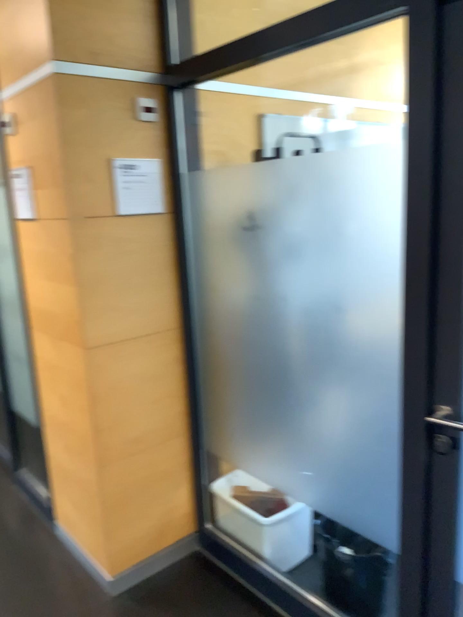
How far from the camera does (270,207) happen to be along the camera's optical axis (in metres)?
1.81

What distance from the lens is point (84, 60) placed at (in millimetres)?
1849

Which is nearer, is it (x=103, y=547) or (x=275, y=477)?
(x=275, y=477)

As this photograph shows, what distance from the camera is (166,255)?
7.11 feet

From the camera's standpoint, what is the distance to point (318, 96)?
265 cm

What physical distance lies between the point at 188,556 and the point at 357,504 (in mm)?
1087

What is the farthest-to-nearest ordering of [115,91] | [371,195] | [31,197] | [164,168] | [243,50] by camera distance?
1. [31,197]
2. [164,168]
3. [115,91]
4. [243,50]
5. [371,195]

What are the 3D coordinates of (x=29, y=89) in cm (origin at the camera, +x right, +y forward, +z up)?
(-81, 207, 85)

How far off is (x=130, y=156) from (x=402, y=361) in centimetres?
127

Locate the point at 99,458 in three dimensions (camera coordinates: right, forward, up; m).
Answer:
(-0.54, 2.11, -0.64)

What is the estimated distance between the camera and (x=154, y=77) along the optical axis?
2.02 meters

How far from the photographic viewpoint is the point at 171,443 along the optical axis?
230 centimetres

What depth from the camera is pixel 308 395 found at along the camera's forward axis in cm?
182

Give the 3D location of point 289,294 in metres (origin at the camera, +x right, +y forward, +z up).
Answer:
(0.21, 1.81, 0.03)

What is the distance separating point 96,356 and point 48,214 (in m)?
0.66

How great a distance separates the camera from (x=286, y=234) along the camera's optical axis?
5.81ft

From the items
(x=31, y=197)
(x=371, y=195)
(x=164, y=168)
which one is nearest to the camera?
(x=371, y=195)

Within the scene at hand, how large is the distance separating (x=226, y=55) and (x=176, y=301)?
98cm

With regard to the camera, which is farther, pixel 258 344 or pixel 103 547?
pixel 103 547

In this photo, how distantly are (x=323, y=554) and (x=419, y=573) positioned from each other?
2.37ft

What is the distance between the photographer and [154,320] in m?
2.16

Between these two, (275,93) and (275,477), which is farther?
(275,93)

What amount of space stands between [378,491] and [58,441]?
5.08ft
